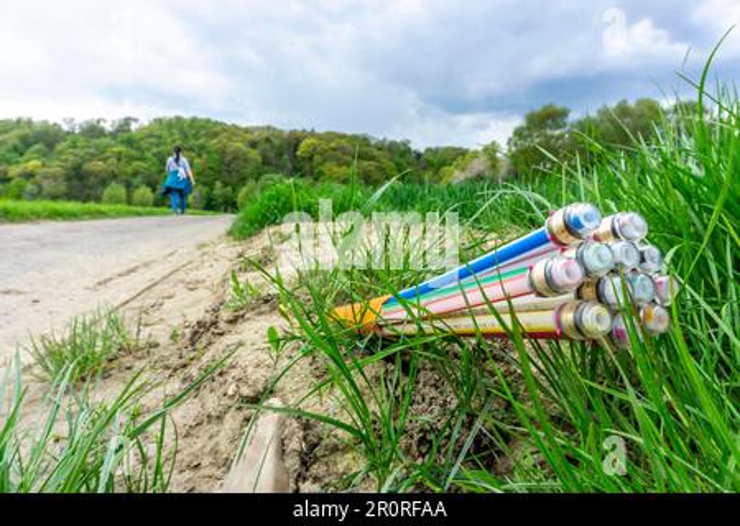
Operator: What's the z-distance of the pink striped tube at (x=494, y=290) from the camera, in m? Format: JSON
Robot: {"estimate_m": 0.604}
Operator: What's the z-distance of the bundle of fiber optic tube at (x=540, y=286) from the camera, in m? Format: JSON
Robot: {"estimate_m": 0.538}
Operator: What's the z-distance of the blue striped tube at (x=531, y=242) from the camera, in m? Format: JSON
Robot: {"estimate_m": 0.578}
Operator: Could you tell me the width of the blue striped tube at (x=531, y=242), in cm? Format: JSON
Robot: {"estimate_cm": 1.2}
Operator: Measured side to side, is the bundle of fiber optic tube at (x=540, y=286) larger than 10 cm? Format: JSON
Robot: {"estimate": false}
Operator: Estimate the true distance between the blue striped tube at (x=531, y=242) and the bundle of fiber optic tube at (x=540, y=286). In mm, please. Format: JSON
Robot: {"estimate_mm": 53}
